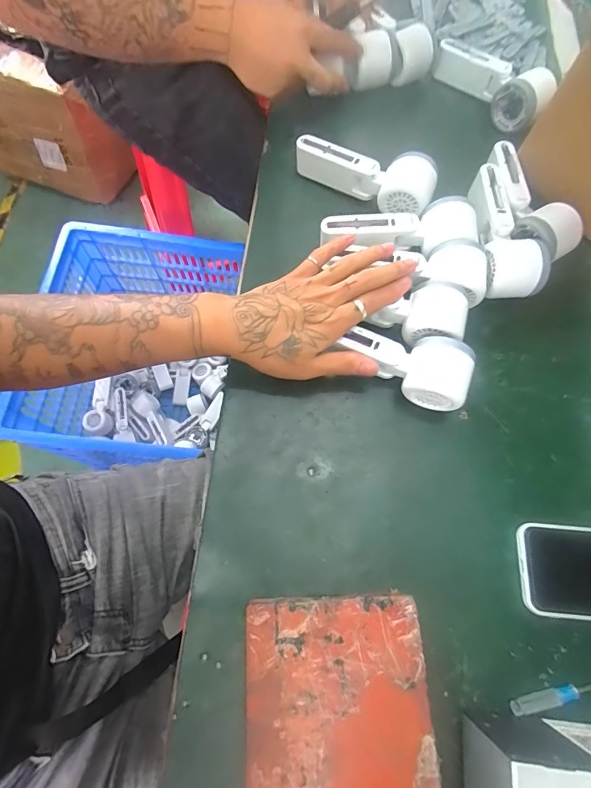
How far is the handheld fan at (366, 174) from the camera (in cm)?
46.0
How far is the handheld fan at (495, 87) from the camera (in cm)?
53.0
